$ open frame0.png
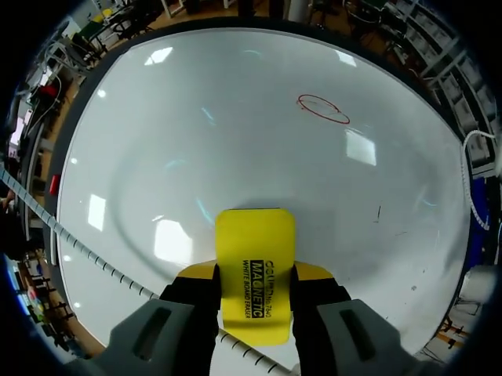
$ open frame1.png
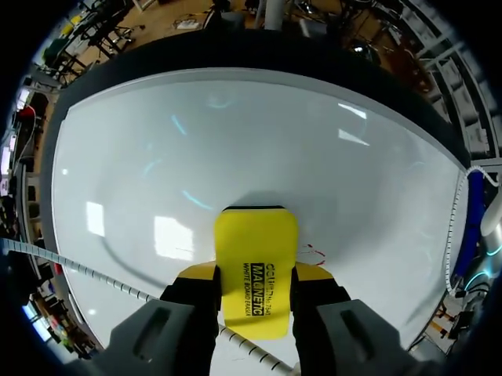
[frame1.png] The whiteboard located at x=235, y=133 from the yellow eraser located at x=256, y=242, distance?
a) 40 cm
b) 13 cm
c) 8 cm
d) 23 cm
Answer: c
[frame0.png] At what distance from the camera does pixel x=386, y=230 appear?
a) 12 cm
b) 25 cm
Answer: a
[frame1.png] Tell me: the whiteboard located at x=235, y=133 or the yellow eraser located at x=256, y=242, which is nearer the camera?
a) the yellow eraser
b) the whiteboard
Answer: a
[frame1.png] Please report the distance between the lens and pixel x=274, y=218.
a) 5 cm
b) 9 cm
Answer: b
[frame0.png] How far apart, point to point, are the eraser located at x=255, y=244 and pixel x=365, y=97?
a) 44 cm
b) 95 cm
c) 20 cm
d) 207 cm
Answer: c
